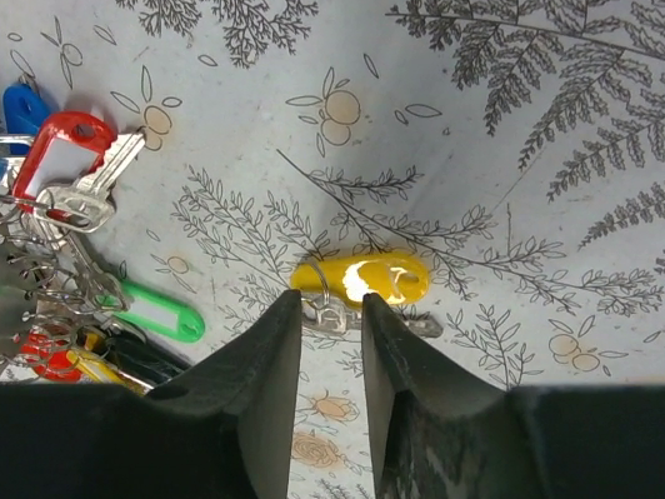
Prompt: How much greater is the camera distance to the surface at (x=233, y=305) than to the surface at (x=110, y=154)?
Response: Approx. 32 millimetres.

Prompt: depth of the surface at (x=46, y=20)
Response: Approx. 142 millimetres.

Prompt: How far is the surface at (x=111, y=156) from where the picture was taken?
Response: Approx. 161 millimetres.

